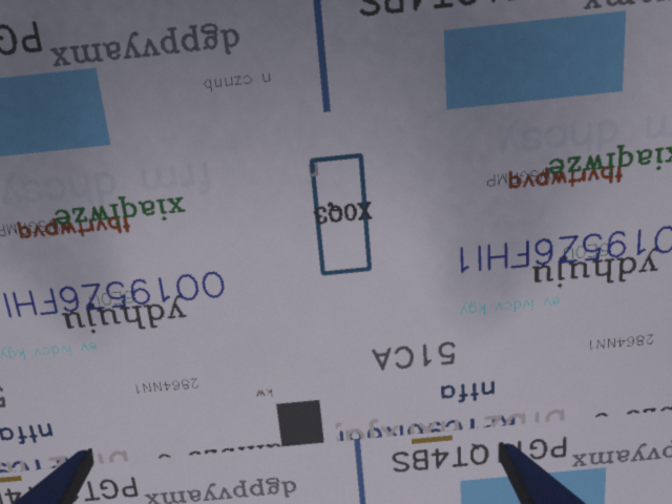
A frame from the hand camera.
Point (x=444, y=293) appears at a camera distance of 17 cm.
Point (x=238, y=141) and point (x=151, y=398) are 8 cm apart.
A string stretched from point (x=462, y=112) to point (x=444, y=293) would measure 5 cm.
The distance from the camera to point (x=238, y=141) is 15 cm.
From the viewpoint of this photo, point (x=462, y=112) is 15 cm away.
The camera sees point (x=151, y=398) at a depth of 17 cm.
